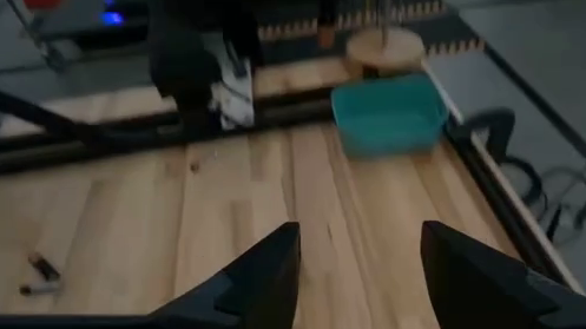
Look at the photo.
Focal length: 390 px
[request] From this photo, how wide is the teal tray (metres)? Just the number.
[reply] 0.159
